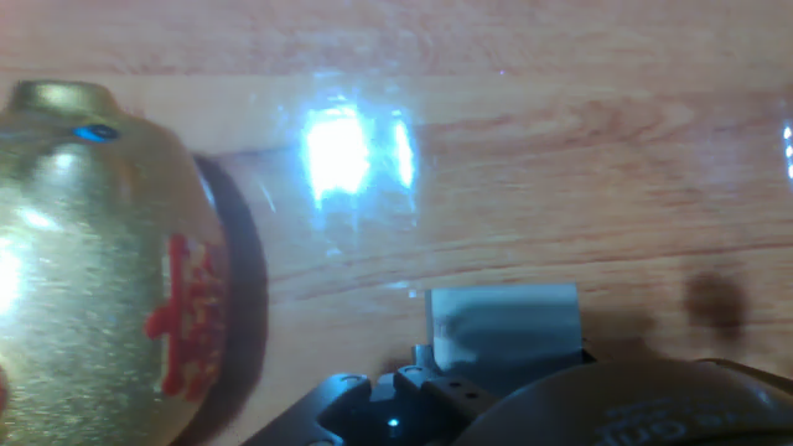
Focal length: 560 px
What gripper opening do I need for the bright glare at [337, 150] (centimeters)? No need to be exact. approx. 3 cm
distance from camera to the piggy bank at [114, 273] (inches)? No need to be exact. approx. 7 in
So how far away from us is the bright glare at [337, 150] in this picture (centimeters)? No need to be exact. approx. 29 cm
